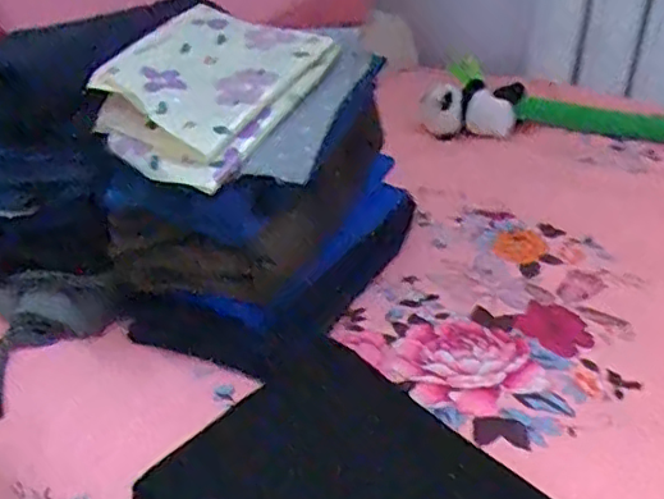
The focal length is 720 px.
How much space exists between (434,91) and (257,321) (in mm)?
471

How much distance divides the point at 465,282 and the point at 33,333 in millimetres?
443

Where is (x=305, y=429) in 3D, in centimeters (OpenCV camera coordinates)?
(-2.1, 13.8, 54.7)

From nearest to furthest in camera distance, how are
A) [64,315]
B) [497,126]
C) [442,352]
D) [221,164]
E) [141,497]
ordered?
[141,497], [221,164], [442,352], [64,315], [497,126]

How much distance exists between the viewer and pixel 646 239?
0.795 metres

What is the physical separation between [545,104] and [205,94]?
54.9 centimetres

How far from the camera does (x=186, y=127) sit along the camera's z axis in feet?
2.018

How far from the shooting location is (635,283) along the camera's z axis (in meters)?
0.737

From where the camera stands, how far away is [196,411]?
0.585 metres

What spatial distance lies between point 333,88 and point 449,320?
9.44 inches

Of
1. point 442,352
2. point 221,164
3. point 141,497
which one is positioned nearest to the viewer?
point 141,497

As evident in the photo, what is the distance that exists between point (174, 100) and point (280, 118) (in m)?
0.091

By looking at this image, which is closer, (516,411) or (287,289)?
(516,411)

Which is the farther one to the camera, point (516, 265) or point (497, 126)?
point (497, 126)

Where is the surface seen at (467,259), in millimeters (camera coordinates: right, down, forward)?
(146, 11, 789)

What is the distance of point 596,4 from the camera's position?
104.5 centimetres

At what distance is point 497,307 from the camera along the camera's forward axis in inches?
28.07

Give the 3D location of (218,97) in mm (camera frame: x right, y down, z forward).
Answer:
(-99, -130, 633)

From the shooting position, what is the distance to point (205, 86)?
2.109ft

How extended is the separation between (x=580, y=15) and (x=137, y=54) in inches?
26.96

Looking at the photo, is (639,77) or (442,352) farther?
(639,77)

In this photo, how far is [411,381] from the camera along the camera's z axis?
24.22 inches

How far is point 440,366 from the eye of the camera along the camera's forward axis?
63.1cm
